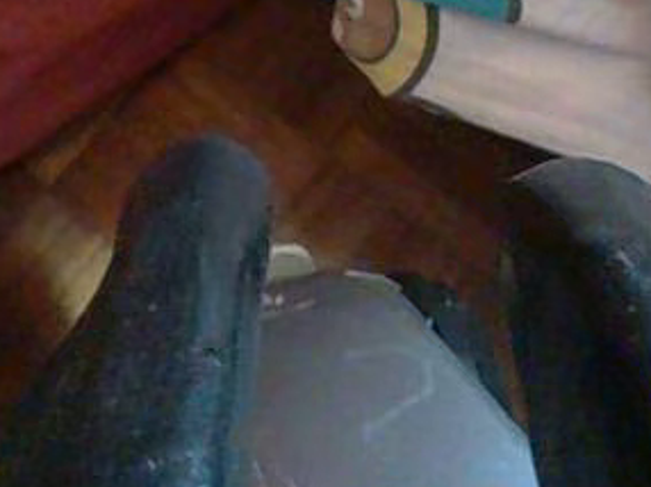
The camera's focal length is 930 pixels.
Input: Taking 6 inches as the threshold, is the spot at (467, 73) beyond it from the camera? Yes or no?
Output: yes
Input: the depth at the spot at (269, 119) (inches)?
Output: about 22.5 inches
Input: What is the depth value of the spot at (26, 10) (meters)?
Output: about 0.420 meters
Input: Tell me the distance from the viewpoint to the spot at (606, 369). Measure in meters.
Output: about 0.071 meters
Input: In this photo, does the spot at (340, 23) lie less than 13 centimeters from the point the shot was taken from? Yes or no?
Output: no
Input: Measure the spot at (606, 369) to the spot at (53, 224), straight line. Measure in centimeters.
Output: about 51.8 centimeters
